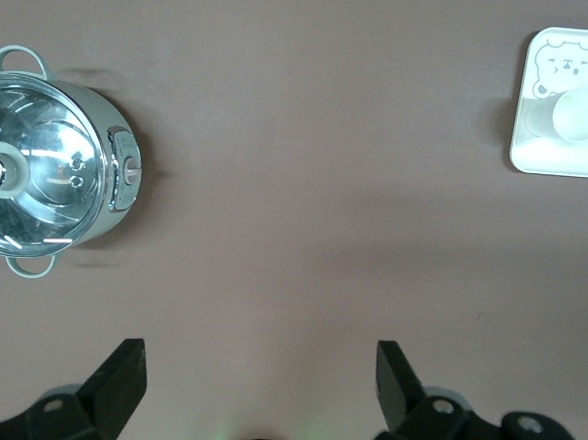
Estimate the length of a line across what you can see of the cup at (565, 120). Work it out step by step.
Actual size ≈ 6.9 cm
Endpoints: (565, 91), (565, 140)
Apparent size = 140 - 91 = 49 px
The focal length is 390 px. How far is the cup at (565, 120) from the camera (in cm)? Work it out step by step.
Distance = focal length · actual size / apparent size = 390 · 6.9 / 49 = 54.9 cm
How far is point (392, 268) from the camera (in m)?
0.669
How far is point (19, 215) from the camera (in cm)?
57.1
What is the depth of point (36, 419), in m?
0.100
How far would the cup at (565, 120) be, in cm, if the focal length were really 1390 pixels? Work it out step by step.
Distance = focal length · actual size / apparent size = 1390 · 6.9 / 49 = 195.7 cm
